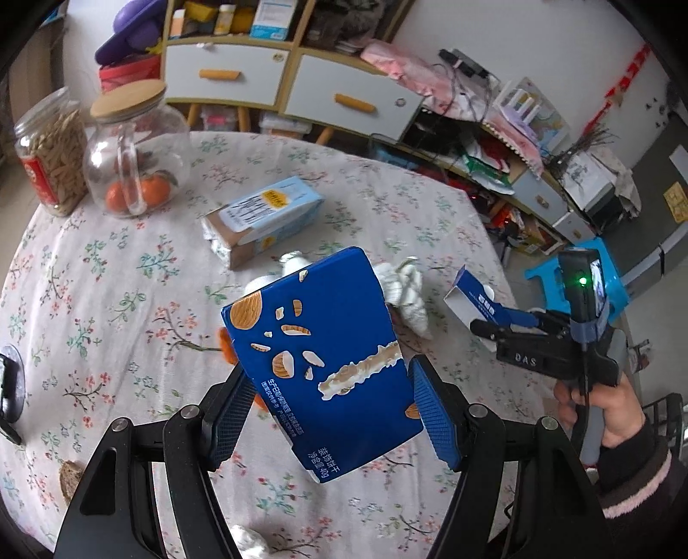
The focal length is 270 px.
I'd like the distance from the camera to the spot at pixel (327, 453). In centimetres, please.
About 9.4 centimetres
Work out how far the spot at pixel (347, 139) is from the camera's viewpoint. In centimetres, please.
About 85.9 centimetres
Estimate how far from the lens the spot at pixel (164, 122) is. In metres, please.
About 0.195 metres
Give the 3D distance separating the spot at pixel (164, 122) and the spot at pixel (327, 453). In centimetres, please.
About 32.0 centimetres
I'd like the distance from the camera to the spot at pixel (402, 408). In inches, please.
About 4.0 inches
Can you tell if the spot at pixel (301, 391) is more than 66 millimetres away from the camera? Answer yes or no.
Yes
